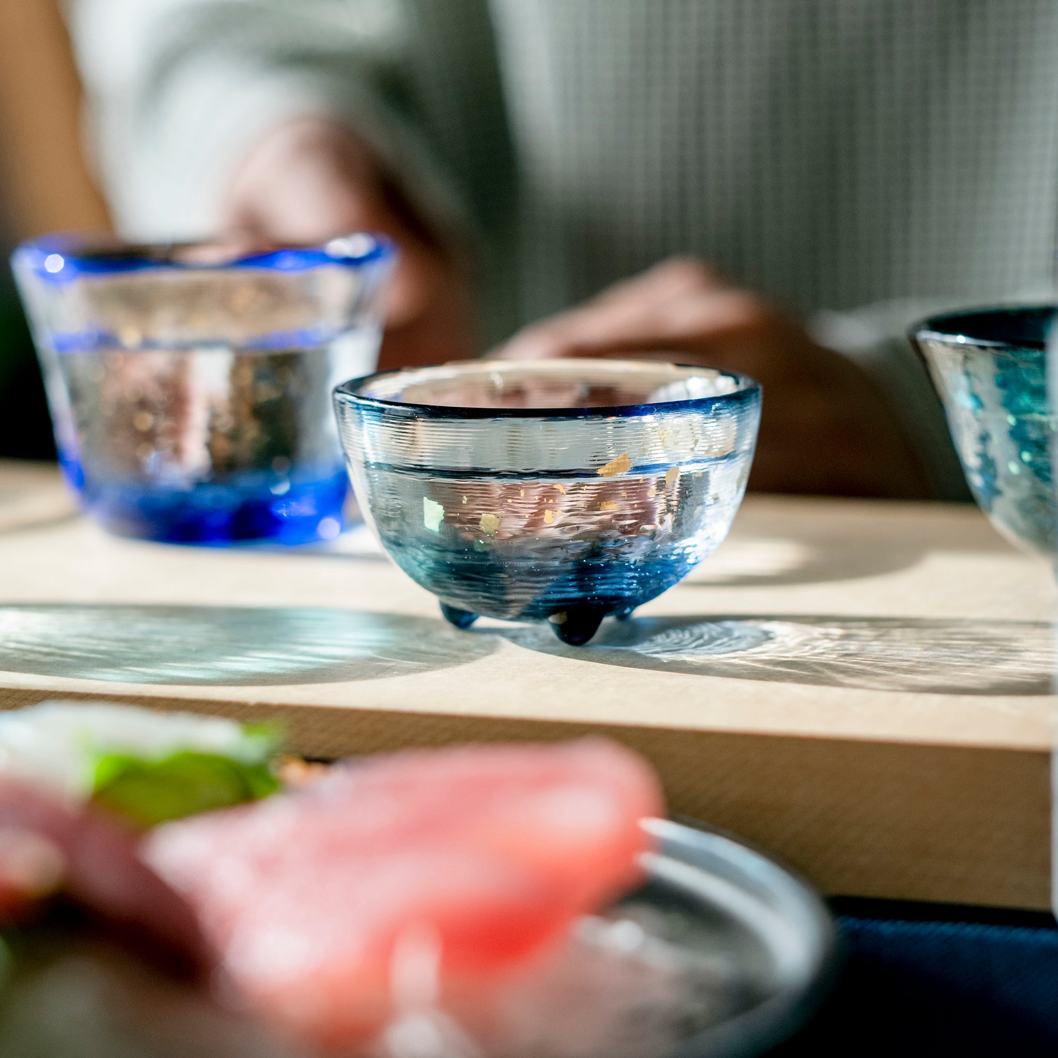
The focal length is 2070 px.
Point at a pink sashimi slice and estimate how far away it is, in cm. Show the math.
Pixel: (408, 874)
Edge pixels: (205, 929), (658, 806)
Span in the image = √((658 − 205)² + (929 − 806)²) = 469 px
Real span ≈ 5.5 cm
Distance from the camera = focal length × real span ÷ span in the image = 2070 × 5.5 ÷ 469 = 24.3 cm
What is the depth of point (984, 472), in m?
0.348
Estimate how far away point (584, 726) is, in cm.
29.6
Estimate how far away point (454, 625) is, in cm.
34.4
